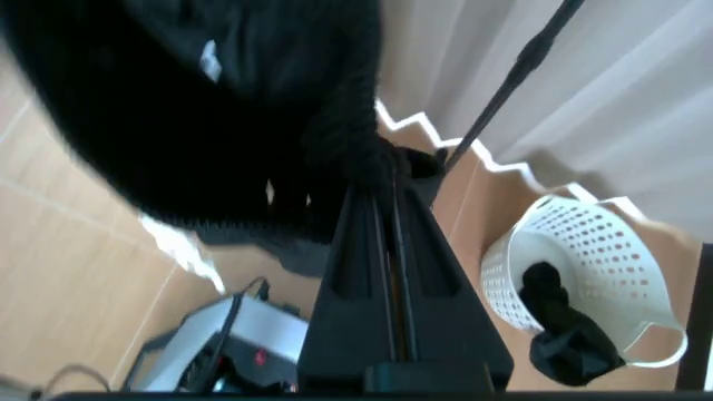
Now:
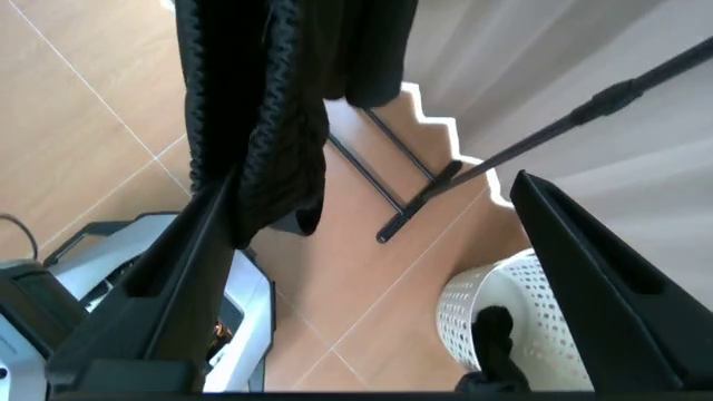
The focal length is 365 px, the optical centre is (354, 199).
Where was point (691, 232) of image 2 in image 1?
[672, 124]
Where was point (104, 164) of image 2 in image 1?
[136, 285]
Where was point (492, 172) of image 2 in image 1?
[477, 143]
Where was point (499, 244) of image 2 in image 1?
[513, 205]
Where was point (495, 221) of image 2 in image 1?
[500, 186]
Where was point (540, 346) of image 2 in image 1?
[593, 284]
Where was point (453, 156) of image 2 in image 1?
[437, 145]
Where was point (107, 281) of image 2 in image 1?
[181, 387]
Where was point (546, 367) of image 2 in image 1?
[605, 300]
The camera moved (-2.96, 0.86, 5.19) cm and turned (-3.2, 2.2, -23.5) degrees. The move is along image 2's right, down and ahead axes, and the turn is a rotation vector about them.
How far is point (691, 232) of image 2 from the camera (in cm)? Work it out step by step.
Same point in image 1: (672, 124)
Lens distortion: small
Corrected for the turn = (672, 124) rotated by (3.2, -2.2, 23.5) degrees = (657, 233)
Disparity in x = 657 - 691 = -34 px
Pixels from centre = 657 - 354 = 303 px
Depth = (focal length * move right - pixels from centre * move ahead) / disparity = (365 * (-2.96) - 303 * 5.19) / (-34) = (-1080.4 - 1572.57) / (-34) = -2652.97 / (-34) = 78.0 cm
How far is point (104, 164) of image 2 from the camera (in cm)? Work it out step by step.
Same point in image 1: (136, 285)
Lens distortion: small
Corrected for the turn = (136, 285) rotated by (3.2, -2.2, 23.5) degrees = (105, 168)
Disparity in y = 168 - 164 = 4 px, too small to triangulate
Depth ~ 112.3 cm
